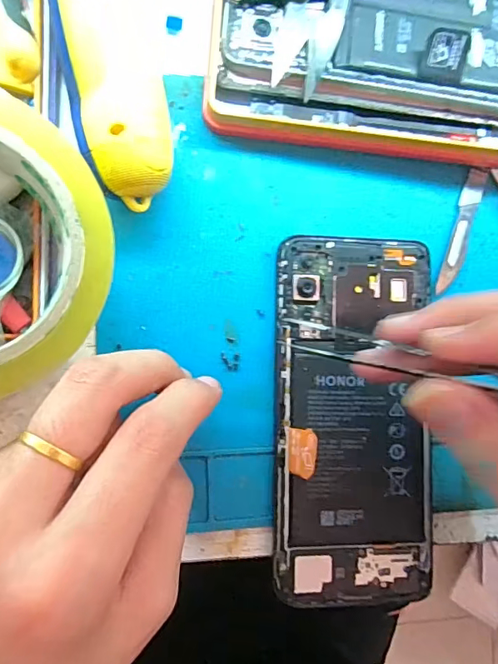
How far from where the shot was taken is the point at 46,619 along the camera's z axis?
11.8 centimetres

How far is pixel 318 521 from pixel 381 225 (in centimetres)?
13.4

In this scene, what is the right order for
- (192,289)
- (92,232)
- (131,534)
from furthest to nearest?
(192,289) > (92,232) > (131,534)

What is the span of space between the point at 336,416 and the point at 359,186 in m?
0.10

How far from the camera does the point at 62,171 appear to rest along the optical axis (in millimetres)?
156

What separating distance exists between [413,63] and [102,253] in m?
0.16

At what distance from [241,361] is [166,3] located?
160 mm

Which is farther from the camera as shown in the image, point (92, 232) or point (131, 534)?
point (92, 232)

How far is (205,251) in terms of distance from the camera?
20.9cm

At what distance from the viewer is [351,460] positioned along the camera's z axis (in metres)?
0.21

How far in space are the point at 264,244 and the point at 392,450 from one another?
0.11 metres

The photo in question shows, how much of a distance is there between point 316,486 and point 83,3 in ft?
0.67

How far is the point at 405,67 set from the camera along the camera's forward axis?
0.21m

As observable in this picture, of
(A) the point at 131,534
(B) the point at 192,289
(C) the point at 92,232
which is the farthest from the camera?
(B) the point at 192,289

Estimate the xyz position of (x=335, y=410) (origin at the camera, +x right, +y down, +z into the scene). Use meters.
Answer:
(0.036, 0.034, 0.210)

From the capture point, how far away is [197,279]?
0.21 meters

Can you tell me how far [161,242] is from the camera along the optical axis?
0.670 feet

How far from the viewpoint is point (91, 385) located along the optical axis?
142 mm

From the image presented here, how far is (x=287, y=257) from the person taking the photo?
21.0cm

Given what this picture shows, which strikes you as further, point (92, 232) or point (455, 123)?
point (455, 123)

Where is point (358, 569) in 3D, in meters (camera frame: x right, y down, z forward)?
(0.046, 0.101, 0.210)

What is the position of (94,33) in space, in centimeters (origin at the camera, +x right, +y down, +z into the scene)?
(-5.5, -10.5, 16.6)

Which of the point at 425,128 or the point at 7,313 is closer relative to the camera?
the point at 7,313
